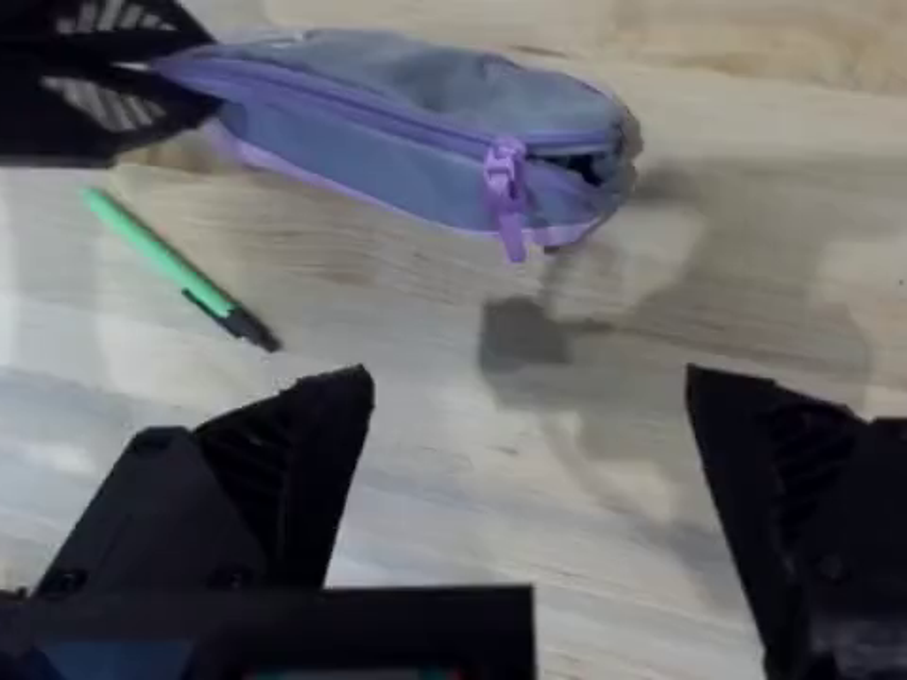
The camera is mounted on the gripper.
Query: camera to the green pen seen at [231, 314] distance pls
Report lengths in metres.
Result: 0.388 m.
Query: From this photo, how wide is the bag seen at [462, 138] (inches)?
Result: 2.9 in or so.
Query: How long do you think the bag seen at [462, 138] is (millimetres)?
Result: Looks like 194 mm.
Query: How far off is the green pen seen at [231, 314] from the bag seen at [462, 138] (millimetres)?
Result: Around 194 mm, point to point.
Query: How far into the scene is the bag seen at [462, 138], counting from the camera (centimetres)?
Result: I'd estimate 27.2 cm.
